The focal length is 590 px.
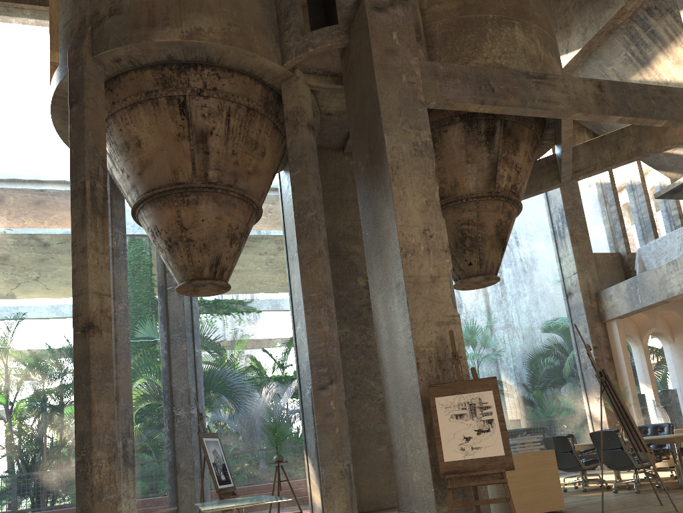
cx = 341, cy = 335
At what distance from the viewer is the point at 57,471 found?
3506 cm

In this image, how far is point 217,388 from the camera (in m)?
40.9

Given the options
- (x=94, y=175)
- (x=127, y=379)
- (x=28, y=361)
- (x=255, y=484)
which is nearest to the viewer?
(x=94, y=175)

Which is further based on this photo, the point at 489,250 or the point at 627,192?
the point at 627,192

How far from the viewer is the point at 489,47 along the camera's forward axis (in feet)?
29.6

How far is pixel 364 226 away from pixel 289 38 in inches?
116

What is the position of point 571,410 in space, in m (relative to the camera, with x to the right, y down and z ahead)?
(19.53, 6.31, 49.68)

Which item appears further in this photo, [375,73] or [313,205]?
[313,205]

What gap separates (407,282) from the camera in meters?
6.54

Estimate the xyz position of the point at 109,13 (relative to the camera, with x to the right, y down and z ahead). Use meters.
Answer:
(-3.03, -4.21, 7.65)

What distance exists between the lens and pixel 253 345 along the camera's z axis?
5195 centimetres

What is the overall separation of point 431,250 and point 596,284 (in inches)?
344

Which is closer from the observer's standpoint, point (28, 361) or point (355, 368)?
point (355, 368)

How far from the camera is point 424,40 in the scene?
8834 mm

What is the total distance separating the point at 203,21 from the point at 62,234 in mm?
39980

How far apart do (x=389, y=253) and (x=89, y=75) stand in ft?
14.9

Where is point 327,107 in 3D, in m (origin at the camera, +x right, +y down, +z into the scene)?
(-0.22, -3.69, 9.46)

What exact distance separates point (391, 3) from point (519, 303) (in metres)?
50.6

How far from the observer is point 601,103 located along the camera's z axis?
927 centimetres

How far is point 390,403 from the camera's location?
7.09 meters

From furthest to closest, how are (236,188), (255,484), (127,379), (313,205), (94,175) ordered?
1. (255,484)
2. (127,379)
3. (236,188)
4. (313,205)
5. (94,175)

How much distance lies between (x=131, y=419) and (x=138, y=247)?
1506 inches

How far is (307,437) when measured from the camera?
1022cm
